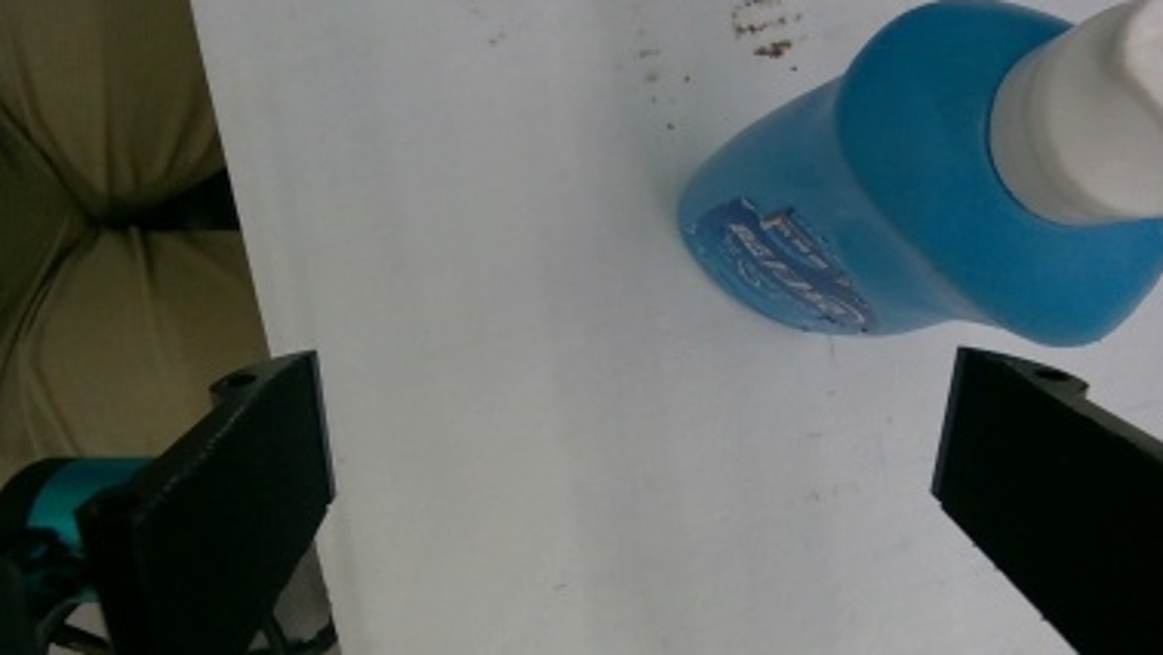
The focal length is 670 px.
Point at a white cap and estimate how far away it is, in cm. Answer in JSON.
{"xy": [1099, 118], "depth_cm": 10.2}
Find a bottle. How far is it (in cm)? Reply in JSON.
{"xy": [964, 189], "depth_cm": 12.6}
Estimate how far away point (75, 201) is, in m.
0.425
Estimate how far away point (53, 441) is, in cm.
38.5
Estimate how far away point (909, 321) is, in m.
0.188
